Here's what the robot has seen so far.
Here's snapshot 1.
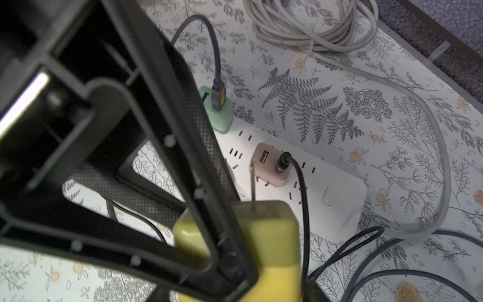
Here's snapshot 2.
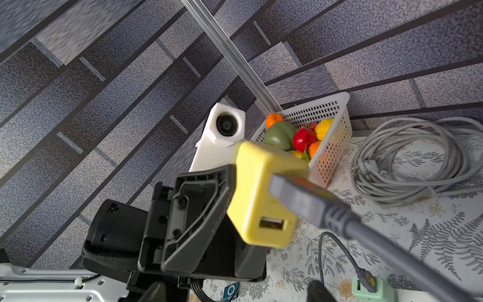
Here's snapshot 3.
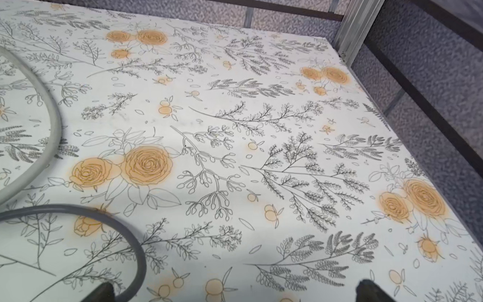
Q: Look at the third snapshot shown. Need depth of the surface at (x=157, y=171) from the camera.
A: 19.6 centimeters
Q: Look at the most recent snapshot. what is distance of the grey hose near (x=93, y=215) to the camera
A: 16.3 centimeters
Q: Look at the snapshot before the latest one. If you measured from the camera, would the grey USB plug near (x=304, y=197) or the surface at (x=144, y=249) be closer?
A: The grey USB plug near (x=304, y=197)
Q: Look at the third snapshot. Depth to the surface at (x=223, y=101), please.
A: 27.1 centimeters
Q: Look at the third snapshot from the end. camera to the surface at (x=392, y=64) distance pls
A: 39.5 centimeters
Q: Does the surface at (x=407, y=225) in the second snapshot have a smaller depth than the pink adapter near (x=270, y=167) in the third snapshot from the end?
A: No
